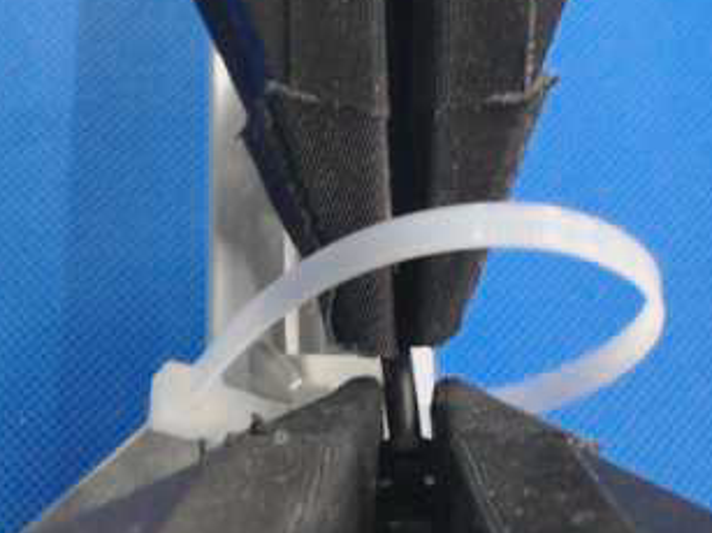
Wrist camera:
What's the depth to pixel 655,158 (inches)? 9.4
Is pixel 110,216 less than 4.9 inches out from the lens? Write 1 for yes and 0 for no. 0
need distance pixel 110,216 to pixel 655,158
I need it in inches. 3.4
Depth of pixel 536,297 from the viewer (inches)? 8.9
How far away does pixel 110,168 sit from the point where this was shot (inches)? 9.1
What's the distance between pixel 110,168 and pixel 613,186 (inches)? 3.1
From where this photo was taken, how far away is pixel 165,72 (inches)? 9.5
